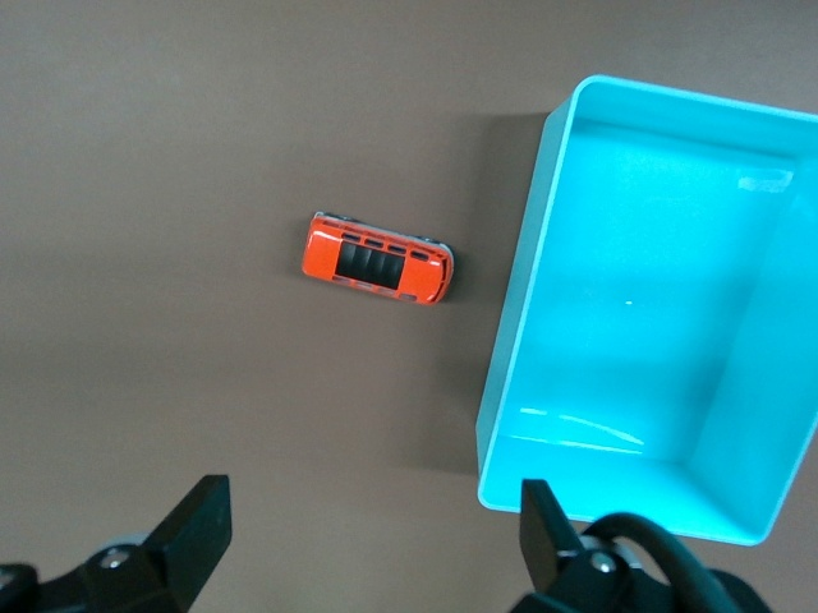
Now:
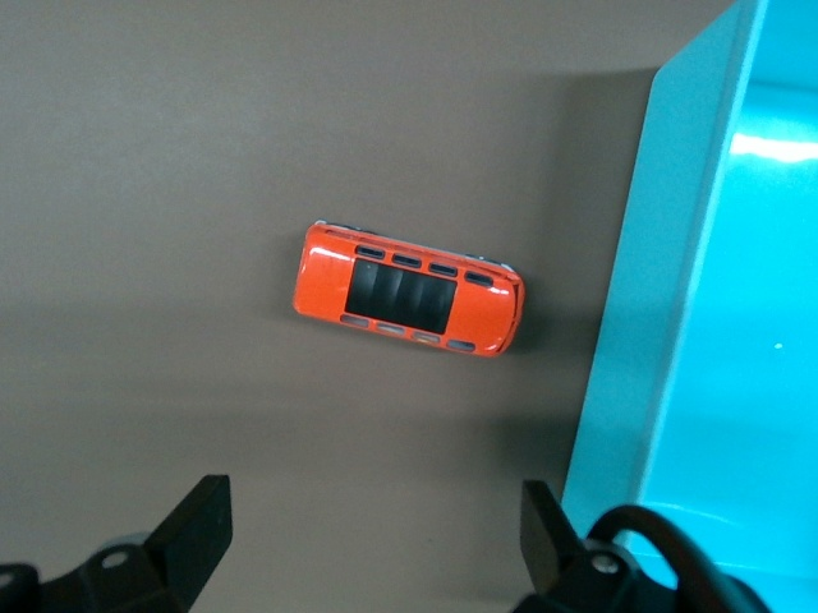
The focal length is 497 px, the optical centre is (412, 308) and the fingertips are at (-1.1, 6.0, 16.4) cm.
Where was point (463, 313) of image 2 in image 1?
[409, 277]
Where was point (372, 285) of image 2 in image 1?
[352, 258]
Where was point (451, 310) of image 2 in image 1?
[402, 275]
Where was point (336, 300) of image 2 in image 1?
[329, 267]
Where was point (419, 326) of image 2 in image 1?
[382, 284]
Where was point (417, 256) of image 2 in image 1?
[381, 239]
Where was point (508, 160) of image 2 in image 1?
[447, 172]
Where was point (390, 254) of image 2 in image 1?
[364, 239]
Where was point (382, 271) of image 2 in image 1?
[358, 249]
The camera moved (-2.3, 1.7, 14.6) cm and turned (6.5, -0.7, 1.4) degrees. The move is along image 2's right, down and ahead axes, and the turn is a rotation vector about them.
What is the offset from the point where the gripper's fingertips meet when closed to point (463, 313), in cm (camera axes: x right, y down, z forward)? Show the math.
In image 1: (409, 277)
Lens distortion: small
Corrected for the turn = (409, 277) rotated by (-6.5, 0.7, -1.4) degrees = (415, 333)
Parallax in x = 415 - 463 = -48 px
Pixels from centre = 415 - 412 = 3 px
Depth = (focal length · move right - pixels from centre · move ahead) / parallax = (497 · (-2.3) - 3 · 14.6) / (-48) = (-1143.1 - 43.8) / (-48) = -1186.9 / (-48) = 24.7 cm
Right of the camera = (x - centre x) · depth / focal length = (463 - 412) · 24.7 / 497 = 2.5 cm
Down from the camera = (y - centre y) · depth / focal length = (313 - 308) · 24.7 / 497 = 0.2 cm
From the fingertips = (right, down, depth) - fingertips = (2.5, 0.2, 24.7) - (-1.1, 6.0, 16.4) = (3.6, -5.8, 8.3) cm
If I closed now, would that point be between the fingertips? no
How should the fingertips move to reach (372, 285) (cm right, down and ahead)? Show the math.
In image 1: (352, 258)
Lens distortion: small
Corrected for the turn = (352, 258) rotated by (-6.5, 0.7, -1.4) degrees = (358, 316)
Parallax in y = 316 - 285 = 31 px
Pixels from centre = 316 - 308 = 8 px
Depth = (focal length · move down - pixels from centre · move ahead) / parallax = (497 · 1.7 - 8 · 14.6) / 31 = (844.9 - 116.8) / 31 = 728.1 / 31 = 23.5 cm
Right of the camera = (x - centre x) · depth / focal length = (372 - 412) · 23.5 / 497 = -1.9 cm
Down from the camera = (y - centre y) · depth / focal length = (285 - 308) · 23.5 / 497 = -1.1 cm
From the fingertips = (right, down, depth) - fingertips = (-1.9, -1.1, 23.5) - (-1.1, 6.0, 16.4) = (-0.8, -7.1, 7.1) cm
If I closed now, would that point be between the fingertips? no
